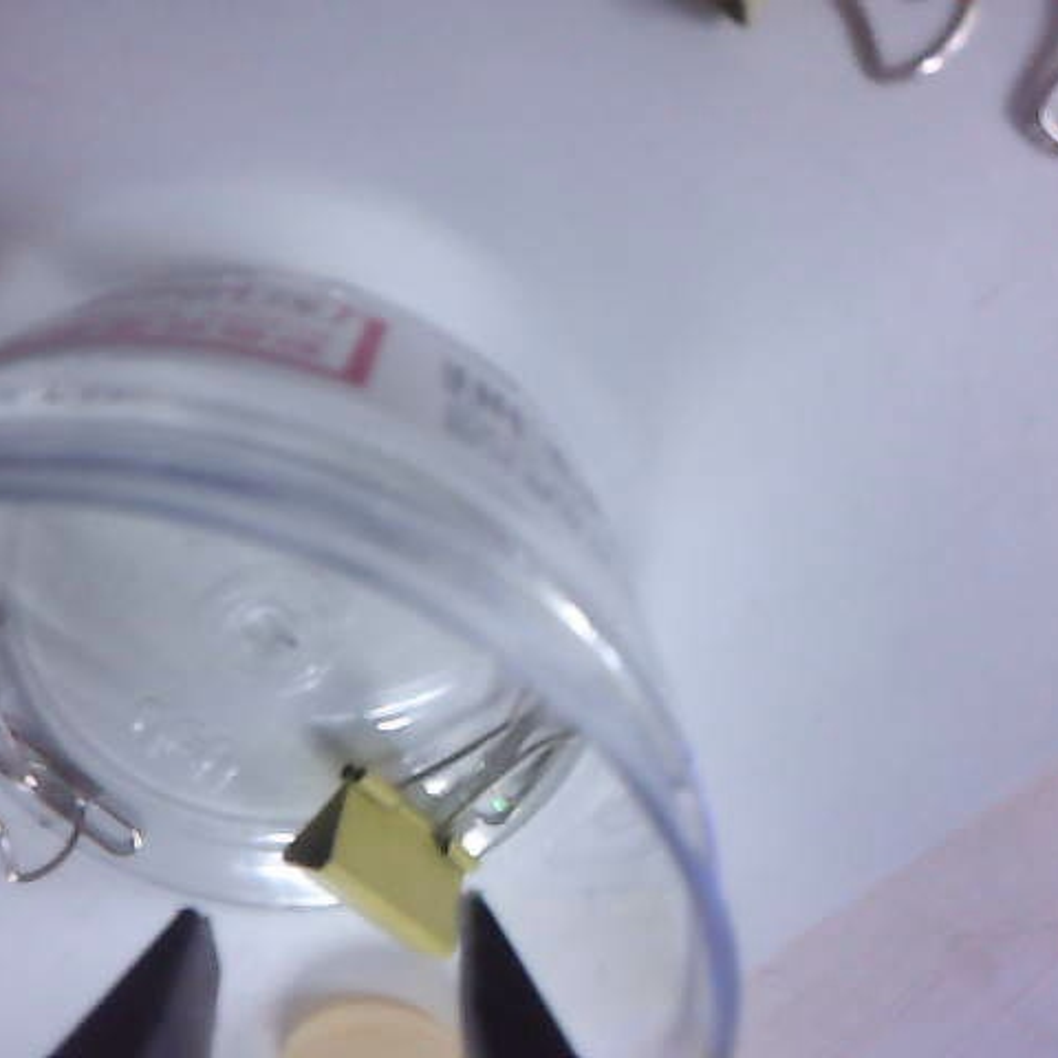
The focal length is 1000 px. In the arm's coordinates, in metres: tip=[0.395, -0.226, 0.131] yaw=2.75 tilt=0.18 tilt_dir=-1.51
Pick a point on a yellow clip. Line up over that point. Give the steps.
Yellow clip: pixel (384, 865)
Where the gripper would land: (397, 691)
Gap right in the image: about -0.001 m
Gap up in the image: about -0.022 m
Image right, in the arm's axes = (cos(yaw), sin(yaw)) = (cos(2.75), sin(2.75)) = (-0.924, 0.382)
Image up, in the arm's axes = (-sin(yaw), cos(yaw)) = (-0.382, -0.924)
Move = gap right * image right + gap up * image up = -0.001 * (-0.924, 0.382) + (-0.022) * (-0.382, -0.924) = (0.009, 0.020) m
New position = tip + move = (0.395, -0.226) + (0.009, 0.020) = (0.404, -0.206) m
Distance to move = sqrt(0.009^2 + 0.020^2) = 0.022 m
Lined up to begin with (within 0.02 m)? 0.022 >= 0.02, so no
